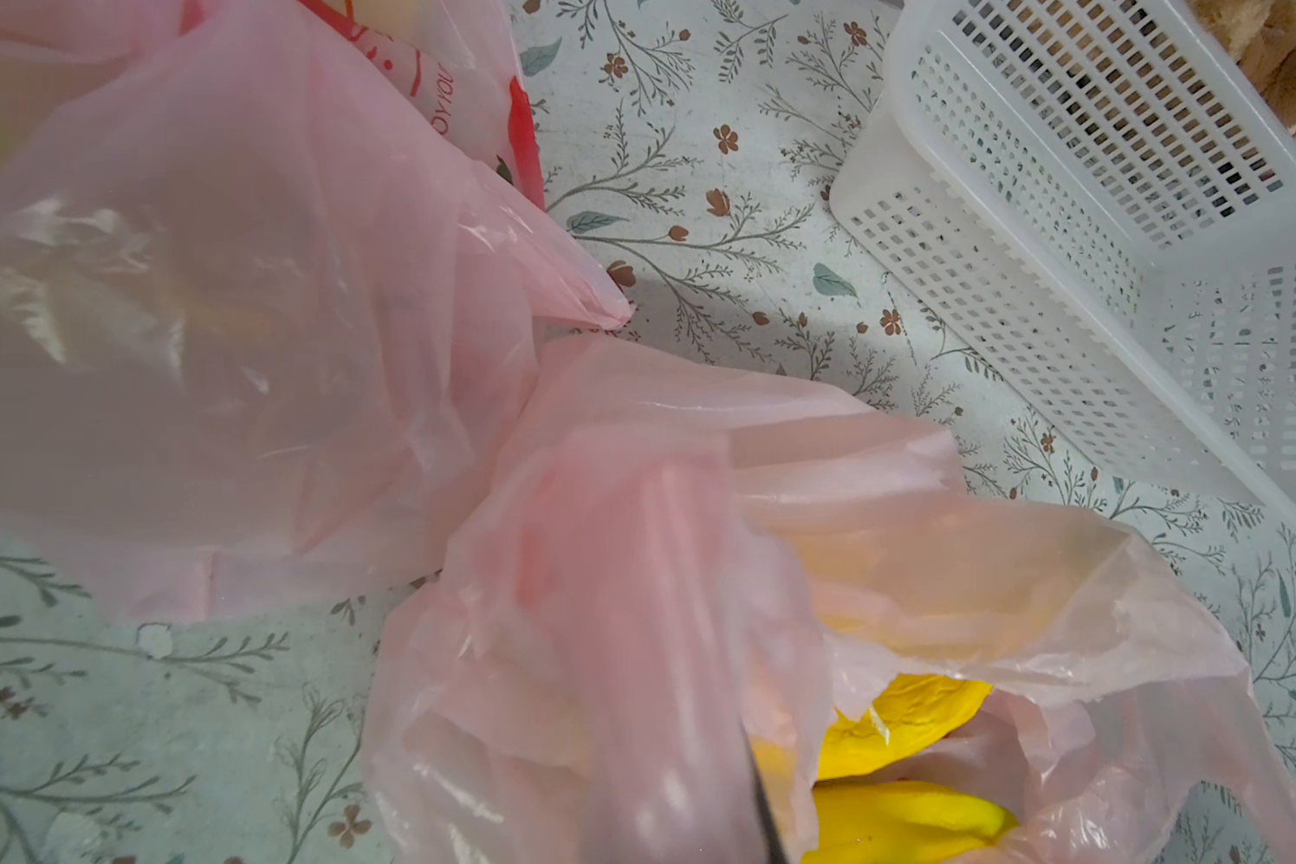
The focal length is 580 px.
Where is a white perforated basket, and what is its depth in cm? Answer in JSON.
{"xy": [1074, 181], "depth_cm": 44.3}
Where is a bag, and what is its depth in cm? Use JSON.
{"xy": [237, 289], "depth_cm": 12.5}
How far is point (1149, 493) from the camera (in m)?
0.410
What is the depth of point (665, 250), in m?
0.297
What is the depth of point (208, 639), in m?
0.198
